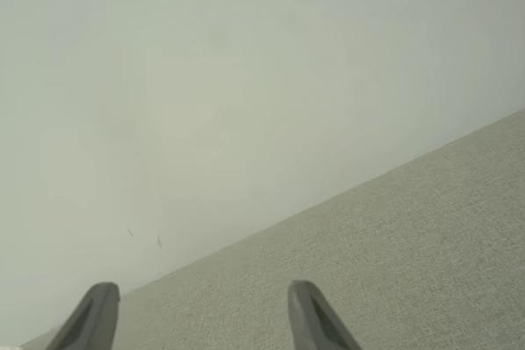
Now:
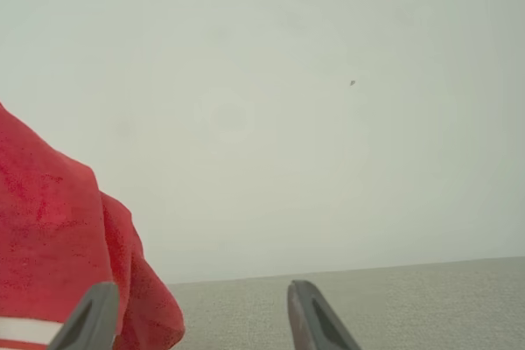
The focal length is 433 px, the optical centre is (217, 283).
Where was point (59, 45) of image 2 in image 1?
[23, 63]
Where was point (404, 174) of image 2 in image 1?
[414, 44]
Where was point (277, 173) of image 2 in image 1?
[278, 99]
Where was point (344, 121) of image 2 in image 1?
[328, 14]
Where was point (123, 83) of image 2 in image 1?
[95, 74]
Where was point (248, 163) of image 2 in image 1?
[244, 101]
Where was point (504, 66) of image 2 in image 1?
out of view
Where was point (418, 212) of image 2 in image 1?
[443, 79]
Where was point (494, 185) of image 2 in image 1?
[520, 14]
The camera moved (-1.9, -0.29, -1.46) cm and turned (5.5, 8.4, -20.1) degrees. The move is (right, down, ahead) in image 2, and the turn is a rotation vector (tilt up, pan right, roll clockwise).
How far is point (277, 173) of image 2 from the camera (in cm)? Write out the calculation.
Match in image 1: (278, 99)
Lens distortion: small
Corrected for the turn = (278, 99) rotated by (-5.5, -8.4, 20.1) degrees = (264, 168)
Disparity in x = 264 - 277 = -13 px
Pixels from centre = 264 - 217 = 47 px
Depth = (focal length × move right - pixels from centre × move ahead) / disparity = (433 × (-1.9) - 47 × (-1.46)) / (-13) = (-822.7 - (-68.62)) / (-13) = -754.08 / (-13) = 58.0 cm
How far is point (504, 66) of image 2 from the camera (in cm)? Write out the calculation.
Match in image 1: out of view, so can't triangulate
Depth by eye ≈ 48.7 cm
